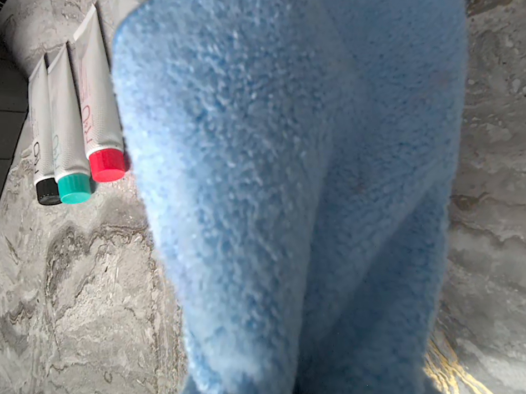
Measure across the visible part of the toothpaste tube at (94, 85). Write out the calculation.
Actual size: about 16.6 cm
Opposite edges: (85, 17), (108, 181)
Size in pixels = sqrt((108 - 85)^2 + (181 - 17)^2) = 166 px
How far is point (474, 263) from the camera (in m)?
0.183
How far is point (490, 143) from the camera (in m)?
0.178
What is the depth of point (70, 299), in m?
0.418
